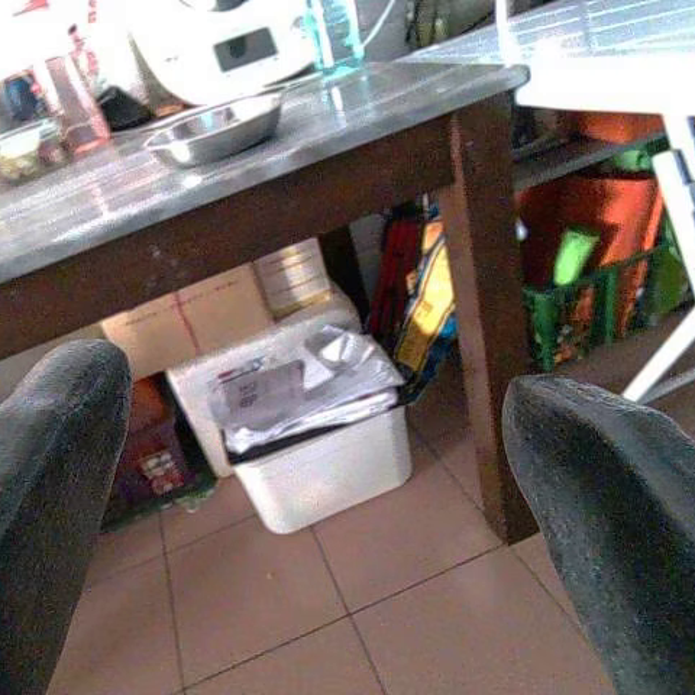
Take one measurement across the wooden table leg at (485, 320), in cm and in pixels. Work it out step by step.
True span ≈ 7.9 cm
Endpoints: (460, 322), (525, 318)
Apparent span = √((525 - 460)² + (322 - 318)²) = 65 px
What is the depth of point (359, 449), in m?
1.026
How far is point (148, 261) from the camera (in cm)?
57.4
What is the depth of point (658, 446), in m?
0.072
